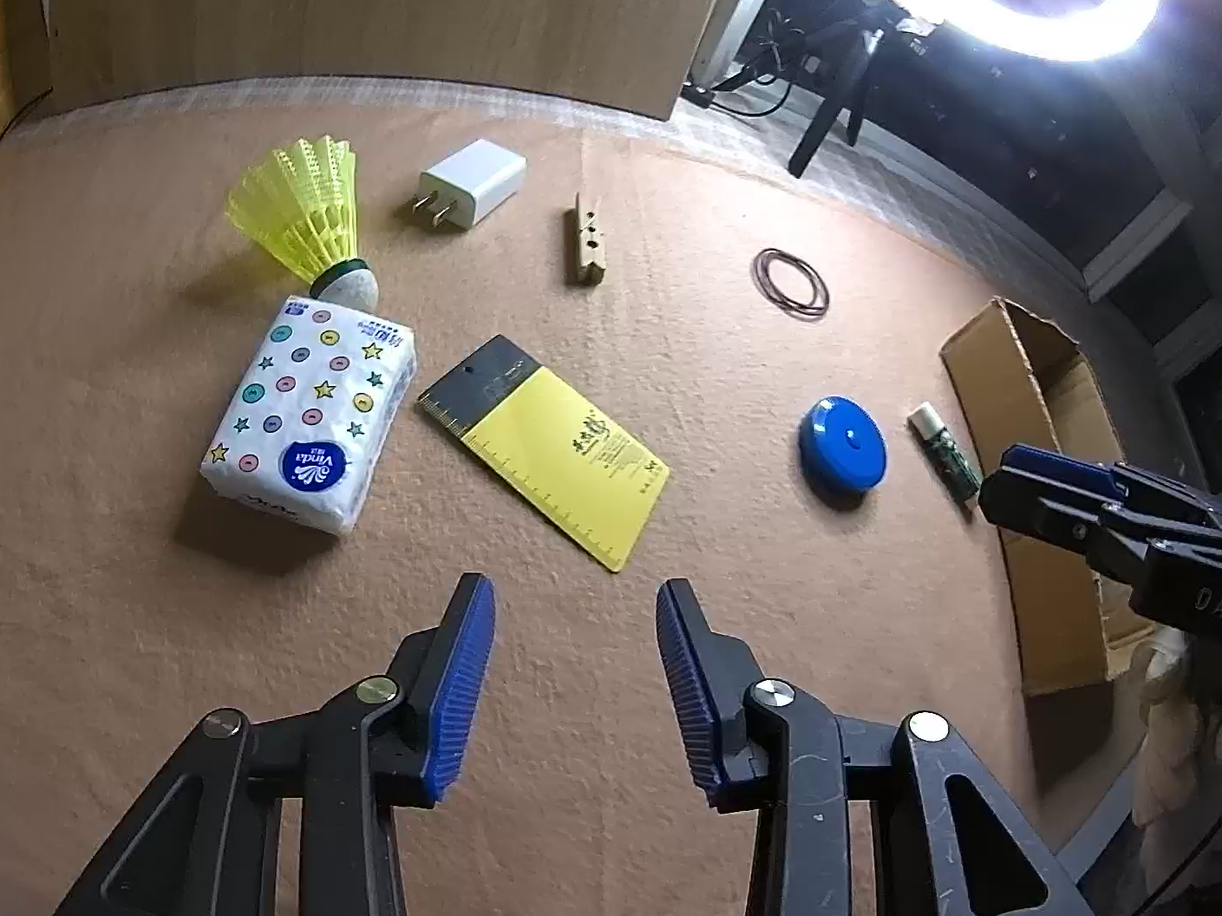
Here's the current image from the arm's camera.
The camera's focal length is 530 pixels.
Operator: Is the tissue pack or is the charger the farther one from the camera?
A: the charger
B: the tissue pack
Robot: A
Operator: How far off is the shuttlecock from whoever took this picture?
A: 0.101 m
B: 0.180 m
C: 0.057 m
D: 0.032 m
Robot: B
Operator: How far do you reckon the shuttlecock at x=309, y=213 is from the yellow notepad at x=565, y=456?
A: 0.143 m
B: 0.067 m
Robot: A
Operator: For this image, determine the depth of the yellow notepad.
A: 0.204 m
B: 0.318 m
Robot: A
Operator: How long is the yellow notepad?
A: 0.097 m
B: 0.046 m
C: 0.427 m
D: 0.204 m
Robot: A
